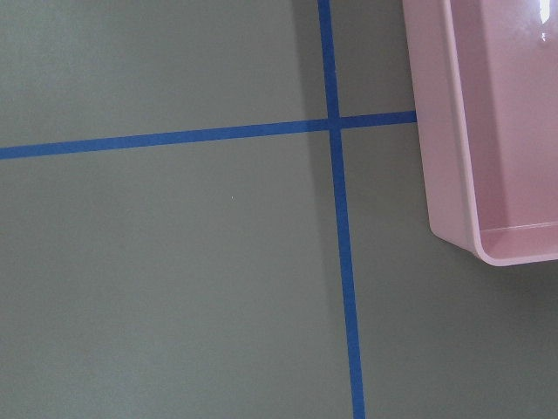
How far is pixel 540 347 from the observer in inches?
13.29

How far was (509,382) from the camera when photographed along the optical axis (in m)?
0.34

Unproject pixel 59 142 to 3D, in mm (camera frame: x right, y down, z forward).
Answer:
(-186, -59, 343)

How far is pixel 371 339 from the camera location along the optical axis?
340mm

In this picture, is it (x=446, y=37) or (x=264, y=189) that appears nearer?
(x=446, y=37)

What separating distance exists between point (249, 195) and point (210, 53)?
0.404 ft

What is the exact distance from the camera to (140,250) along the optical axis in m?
0.34

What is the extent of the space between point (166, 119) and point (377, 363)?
271mm

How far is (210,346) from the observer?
13.49 inches

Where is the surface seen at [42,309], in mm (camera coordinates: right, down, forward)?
(-202, 83, 345)

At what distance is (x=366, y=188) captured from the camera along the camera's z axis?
339 millimetres

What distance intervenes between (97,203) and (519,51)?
371 mm

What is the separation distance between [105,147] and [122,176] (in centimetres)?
2.9

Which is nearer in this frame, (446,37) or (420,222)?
(446,37)

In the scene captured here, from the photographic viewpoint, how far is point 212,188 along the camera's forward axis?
34.1 centimetres

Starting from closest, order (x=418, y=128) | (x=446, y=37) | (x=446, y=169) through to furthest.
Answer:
(x=446, y=37), (x=446, y=169), (x=418, y=128)

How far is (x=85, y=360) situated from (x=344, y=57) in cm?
33.6

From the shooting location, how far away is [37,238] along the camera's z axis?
13.56 inches

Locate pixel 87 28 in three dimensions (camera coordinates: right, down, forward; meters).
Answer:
(-0.162, -0.155, 0.342)

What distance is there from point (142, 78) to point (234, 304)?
206 mm

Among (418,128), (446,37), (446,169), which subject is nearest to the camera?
(446,37)

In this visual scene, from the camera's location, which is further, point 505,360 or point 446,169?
point 505,360

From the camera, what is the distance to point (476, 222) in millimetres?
235
